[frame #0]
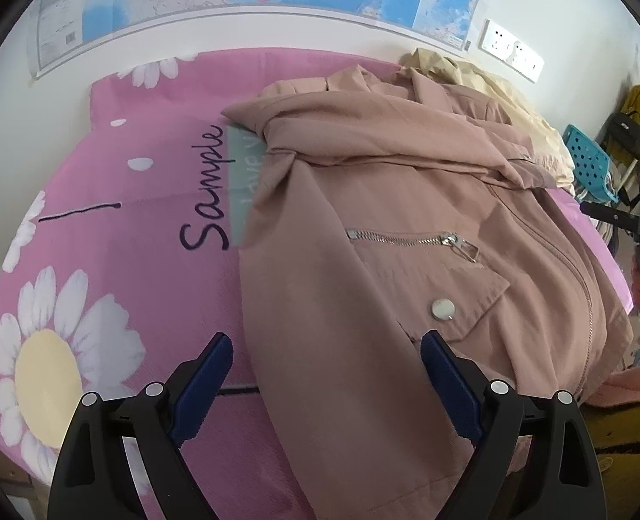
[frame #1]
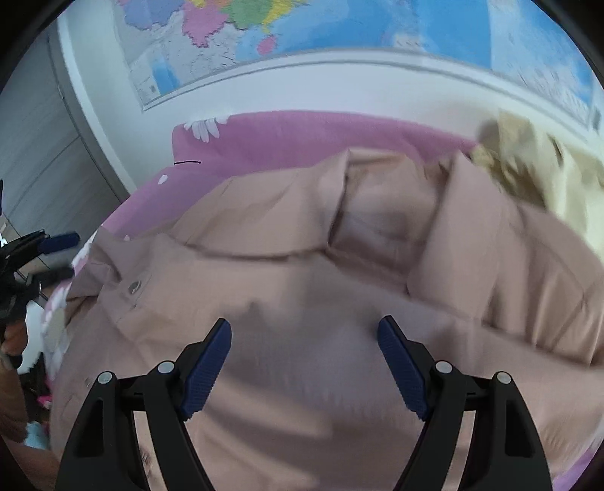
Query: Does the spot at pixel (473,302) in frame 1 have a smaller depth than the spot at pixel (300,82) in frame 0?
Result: Yes.
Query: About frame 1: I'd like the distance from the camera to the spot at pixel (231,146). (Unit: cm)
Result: Approximately 37.4 cm.
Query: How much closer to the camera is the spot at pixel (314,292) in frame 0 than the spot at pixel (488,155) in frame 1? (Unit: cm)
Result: 3.0 cm.
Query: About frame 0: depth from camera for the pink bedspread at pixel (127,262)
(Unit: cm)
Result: Approximately 14.1 cm.
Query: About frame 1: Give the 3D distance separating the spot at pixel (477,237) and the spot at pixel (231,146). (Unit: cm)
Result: Approximately 40.1 cm.
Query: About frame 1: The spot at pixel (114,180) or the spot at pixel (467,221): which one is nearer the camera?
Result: The spot at pixel (467,221).
